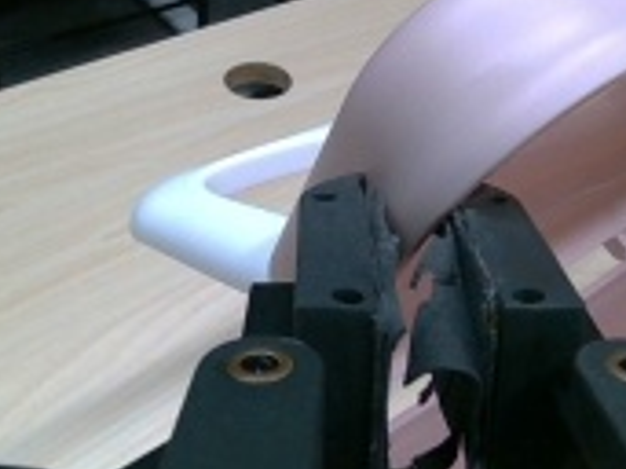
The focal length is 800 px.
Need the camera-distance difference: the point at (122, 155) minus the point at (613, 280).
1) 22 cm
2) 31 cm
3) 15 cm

1) 22 cm

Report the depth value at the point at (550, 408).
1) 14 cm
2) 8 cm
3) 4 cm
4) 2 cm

2) 8 cm

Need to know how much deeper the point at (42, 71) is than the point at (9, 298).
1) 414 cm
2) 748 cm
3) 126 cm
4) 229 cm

3) 126 cm

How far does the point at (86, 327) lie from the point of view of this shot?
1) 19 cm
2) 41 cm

2) 41 cm

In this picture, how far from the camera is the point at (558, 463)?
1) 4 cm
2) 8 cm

2) 8 cm

